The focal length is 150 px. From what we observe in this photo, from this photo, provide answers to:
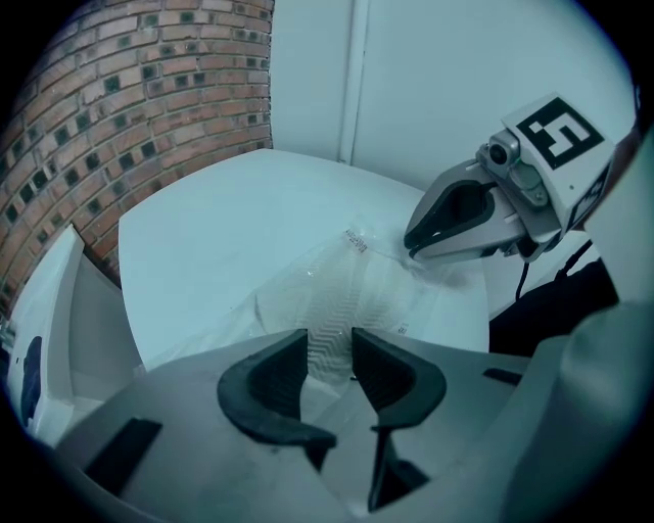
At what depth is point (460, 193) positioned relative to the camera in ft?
0.380

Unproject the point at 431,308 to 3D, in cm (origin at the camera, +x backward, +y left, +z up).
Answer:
(-15.2, -11.8, -6.0)

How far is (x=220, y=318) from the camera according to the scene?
127 mm

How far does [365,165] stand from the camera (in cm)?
49.1

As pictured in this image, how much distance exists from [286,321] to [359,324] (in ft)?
0.192

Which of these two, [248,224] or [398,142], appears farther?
[398,142]

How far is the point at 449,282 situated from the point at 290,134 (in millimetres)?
742

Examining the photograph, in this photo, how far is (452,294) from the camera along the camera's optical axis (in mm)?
166

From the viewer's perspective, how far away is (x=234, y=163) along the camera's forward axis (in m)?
0.422

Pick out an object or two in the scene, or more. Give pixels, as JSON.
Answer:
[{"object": "white slipper", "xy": [330, 305]}]

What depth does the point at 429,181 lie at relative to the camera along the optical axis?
40.5 centimetres

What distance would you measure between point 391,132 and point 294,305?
538 mm

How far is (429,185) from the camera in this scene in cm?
41.1

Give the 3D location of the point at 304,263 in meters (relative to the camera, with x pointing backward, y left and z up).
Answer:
(-0.180, 0.028, -0.008)

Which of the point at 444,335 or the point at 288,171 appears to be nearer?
the point at 444,335

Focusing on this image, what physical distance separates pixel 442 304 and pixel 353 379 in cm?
13.4

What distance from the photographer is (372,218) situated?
259mm

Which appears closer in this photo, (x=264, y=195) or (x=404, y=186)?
(x=264, y=195)
